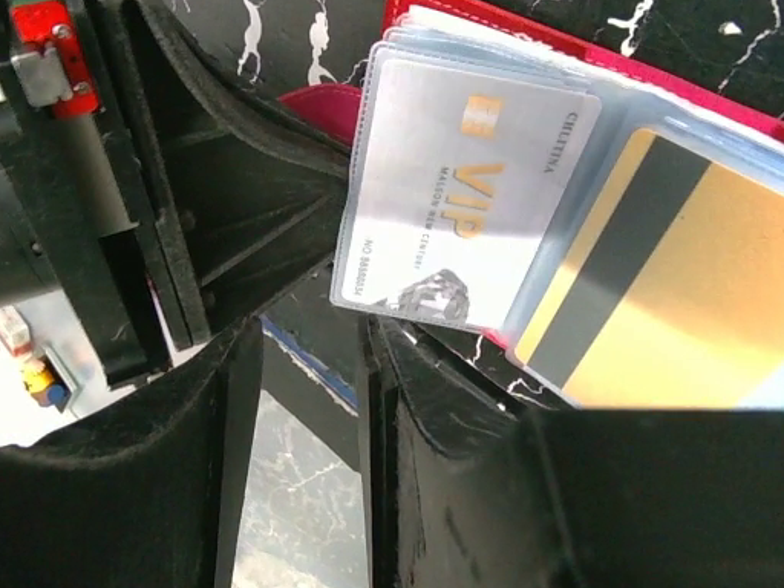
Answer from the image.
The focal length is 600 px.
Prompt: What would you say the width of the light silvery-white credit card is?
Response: 56 mm

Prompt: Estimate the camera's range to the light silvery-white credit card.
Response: 159 mm

